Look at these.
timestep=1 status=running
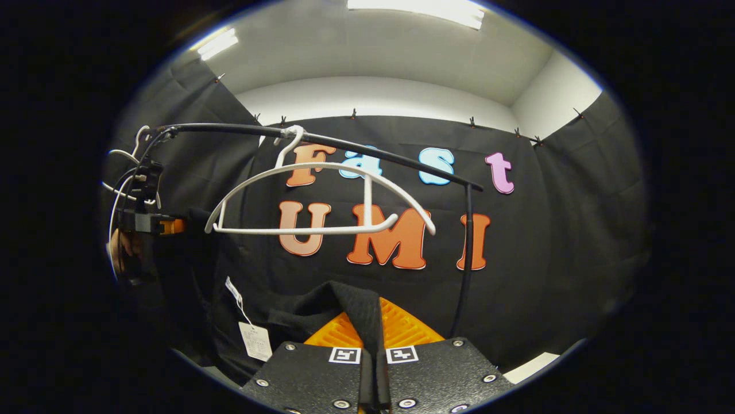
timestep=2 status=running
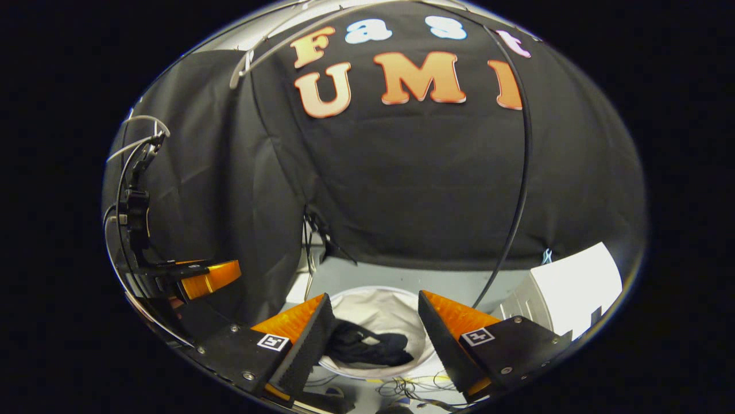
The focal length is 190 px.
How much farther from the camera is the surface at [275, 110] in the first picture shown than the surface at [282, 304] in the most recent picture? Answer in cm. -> 53.7 centimetres
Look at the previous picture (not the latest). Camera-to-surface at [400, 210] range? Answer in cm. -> 88.3 centimetres
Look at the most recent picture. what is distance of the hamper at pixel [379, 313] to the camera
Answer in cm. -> 63.2 centimetres
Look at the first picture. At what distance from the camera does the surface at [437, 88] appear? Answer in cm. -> 150.6 centimetres
